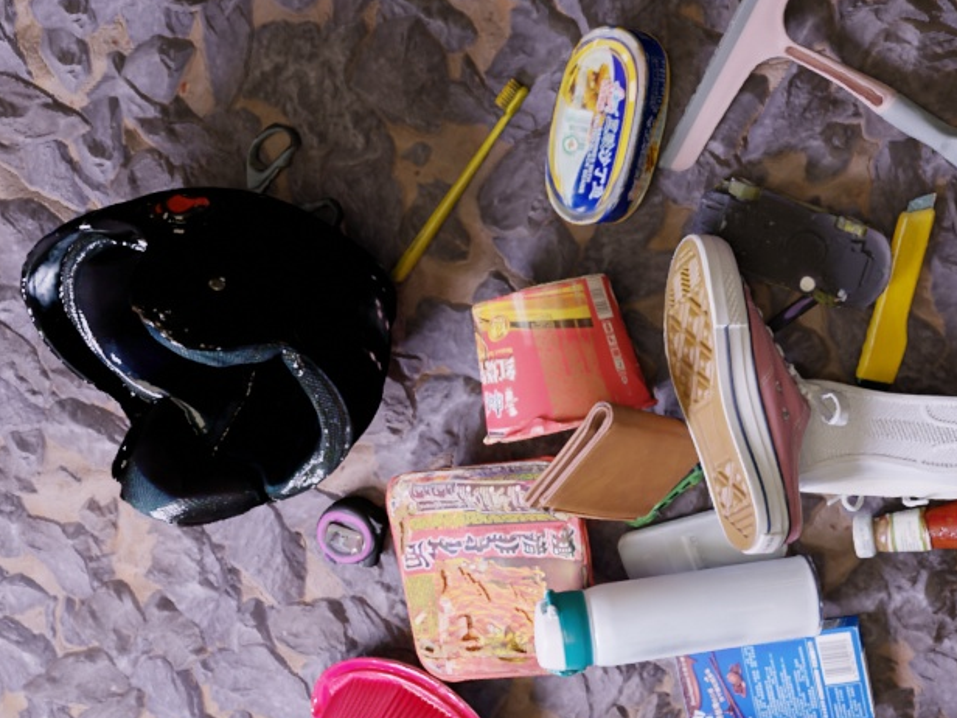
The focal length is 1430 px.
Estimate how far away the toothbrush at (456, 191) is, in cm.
113.2
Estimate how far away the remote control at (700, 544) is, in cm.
117.1
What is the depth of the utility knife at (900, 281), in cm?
108.6
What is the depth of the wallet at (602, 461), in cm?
107.9
